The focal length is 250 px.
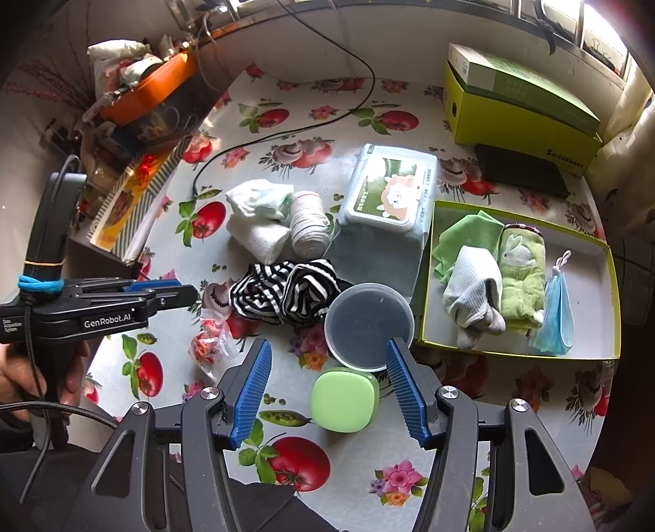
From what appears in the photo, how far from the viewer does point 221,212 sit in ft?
1.150

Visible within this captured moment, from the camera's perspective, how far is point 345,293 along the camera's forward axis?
0.202 meters

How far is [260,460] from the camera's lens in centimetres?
21.5

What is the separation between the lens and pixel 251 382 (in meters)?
0.084

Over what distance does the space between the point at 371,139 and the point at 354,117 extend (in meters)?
0.078

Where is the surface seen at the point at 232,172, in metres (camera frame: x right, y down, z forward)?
(-0.162, -0.181, 0.382)

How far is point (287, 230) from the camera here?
270mm

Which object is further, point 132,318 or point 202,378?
point 202,378

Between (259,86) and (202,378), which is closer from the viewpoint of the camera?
(202,378)

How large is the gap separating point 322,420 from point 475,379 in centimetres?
15.5

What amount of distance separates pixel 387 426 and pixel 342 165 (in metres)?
0.330

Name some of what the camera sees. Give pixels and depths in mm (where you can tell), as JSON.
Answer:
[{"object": "white glove", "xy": [471, 287], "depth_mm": 177}, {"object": "green case", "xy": [344, 399], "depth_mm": 172}, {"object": "blue mask", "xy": [555, 315]}, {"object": "rabbit towel", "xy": [522, 270], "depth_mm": 196}, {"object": "green cloth", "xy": [467, 233], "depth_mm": 227}, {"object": "yellow-green box", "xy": [586, 270]}]

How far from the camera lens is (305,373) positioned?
0.798ft

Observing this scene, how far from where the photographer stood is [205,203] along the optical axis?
36.8cm

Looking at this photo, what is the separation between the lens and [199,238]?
342 millimetres

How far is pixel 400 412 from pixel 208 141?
54.1 cm

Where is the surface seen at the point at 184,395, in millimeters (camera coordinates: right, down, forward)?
(-183, 151, 260)

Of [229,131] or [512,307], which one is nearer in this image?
[512,307]
